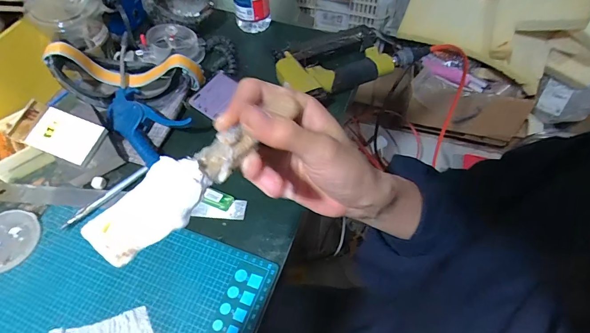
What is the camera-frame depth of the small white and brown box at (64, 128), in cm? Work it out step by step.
Opposite edges: (18, 118), (95, 148)
Real size parallel to the image plane ≈ 10.6 cm
Size in pixels = √((95 - 18)² + (148 - 118)²) = 83 px
Focal length ≈ 350 px
Distance = focal length · real size / size in pixels = 350 · 10.6 / 83 = 44.7 cm
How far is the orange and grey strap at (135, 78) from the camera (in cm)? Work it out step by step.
Opposite edges: (42, 58), (205, 77)
Real size parallel to the image plane ≈ 23.3 cm
Size in pixels = √((205 - 42)² + (77 - 58)²) = 164 px
Distance = focal length · real size / size in pixels = 350 · 23.3 / 164 = 49.7 cm
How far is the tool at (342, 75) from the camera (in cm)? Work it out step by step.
Opposite edges: (276, 74), (395, 67)
Real size parallel to the image plane ≈ 18.4 cm
Size in pixels = √((395 - 276)² + (74 - 67)²) = 119 px
Distance = focal length · real size / size in pixels = 350 · 18.4 / 119 = 54.1 cm
